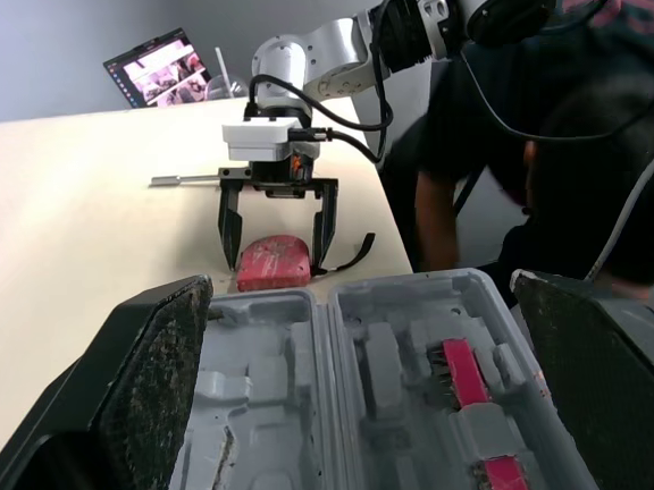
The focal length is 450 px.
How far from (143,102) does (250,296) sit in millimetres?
745

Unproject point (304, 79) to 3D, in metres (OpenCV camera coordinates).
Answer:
(-0.017, -0.129, 0.348)

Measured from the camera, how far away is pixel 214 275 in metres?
0.378

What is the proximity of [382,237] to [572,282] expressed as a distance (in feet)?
1.014

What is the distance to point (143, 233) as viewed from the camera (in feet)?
1.423

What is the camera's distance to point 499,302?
0.303m

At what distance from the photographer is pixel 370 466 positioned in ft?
0.763

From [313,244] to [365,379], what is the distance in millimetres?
130

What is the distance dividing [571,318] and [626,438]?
0.021 m

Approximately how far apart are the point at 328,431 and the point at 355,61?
0.256 meters

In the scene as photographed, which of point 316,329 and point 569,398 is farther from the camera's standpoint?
point 316,329

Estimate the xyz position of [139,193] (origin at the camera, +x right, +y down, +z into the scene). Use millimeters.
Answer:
(-208, -58, 495)

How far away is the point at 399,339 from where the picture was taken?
0.296 metres

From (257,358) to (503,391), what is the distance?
152 mm

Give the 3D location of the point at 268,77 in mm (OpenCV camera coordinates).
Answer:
(-44, -125, 334)

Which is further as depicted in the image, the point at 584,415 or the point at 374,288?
the point at 374,288

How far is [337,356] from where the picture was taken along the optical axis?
28.1cm

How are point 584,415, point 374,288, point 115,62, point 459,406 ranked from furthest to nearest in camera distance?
point 115,62
point 374,288
point 459,406
point 584,415

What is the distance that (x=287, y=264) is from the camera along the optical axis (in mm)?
359

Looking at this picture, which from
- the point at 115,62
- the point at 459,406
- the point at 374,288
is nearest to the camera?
the point at 459,406

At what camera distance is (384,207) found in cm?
43.8

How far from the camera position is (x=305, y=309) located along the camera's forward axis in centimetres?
31.9

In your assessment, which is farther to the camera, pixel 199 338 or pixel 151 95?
pixel 151 95
